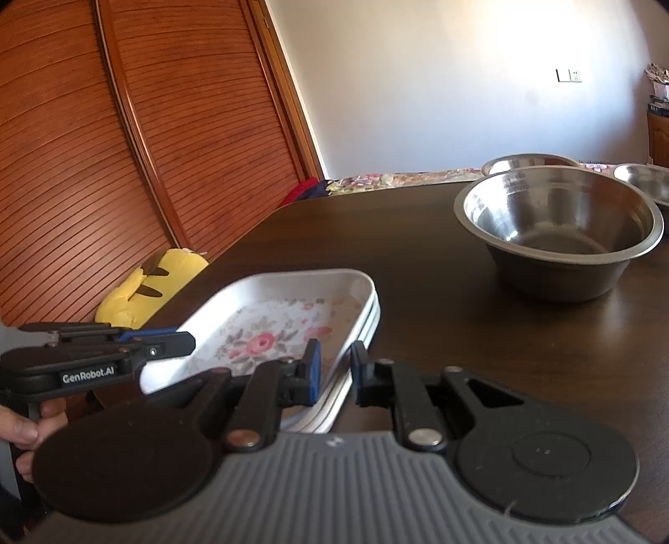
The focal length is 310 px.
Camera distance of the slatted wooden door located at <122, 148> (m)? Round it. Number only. 0.70
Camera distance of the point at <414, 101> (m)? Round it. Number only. 1.77
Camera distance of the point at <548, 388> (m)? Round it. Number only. 0.13
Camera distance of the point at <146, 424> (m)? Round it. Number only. 0.05
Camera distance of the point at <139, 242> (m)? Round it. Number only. 0.78
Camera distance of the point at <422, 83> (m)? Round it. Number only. 1.67
